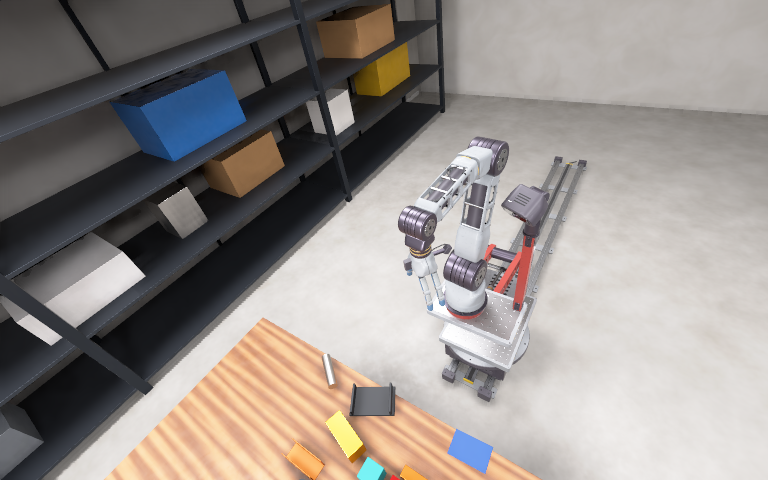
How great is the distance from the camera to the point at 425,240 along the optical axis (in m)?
0.859

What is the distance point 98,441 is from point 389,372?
5.930ft

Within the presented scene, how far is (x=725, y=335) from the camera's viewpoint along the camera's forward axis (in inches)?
77.64

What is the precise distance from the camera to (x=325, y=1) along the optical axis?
2.965m

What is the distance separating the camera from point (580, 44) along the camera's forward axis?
4004 mm

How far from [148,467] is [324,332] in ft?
4.251

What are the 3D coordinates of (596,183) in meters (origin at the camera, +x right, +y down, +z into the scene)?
(1.949, -0.518, 3.148)

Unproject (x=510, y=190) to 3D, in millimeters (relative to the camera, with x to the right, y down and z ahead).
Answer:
(1204, -471, 3266)

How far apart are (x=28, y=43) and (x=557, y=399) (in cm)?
344.5

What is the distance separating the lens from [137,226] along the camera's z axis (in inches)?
100.08

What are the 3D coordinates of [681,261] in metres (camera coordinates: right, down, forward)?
(2.069, 0.150, 2.387)

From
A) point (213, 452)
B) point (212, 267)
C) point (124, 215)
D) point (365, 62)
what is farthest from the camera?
point (365, 62)

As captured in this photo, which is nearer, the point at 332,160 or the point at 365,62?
the point at 365,62

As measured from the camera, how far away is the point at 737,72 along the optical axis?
3455 mm

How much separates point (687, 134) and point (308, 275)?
158.21 inches

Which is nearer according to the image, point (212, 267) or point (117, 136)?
point (117, 136)

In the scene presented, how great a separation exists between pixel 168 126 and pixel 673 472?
3198mm

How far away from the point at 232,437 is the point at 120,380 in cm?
160.2

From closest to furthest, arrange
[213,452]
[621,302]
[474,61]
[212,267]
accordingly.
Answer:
[213,452] < [621,302] < [212,267] < [474,61]

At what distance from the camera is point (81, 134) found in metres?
2.136

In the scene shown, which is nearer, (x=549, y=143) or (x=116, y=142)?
(x=116, y=142)

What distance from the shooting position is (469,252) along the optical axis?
119.3 cm

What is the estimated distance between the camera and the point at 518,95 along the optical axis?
4.736 meters
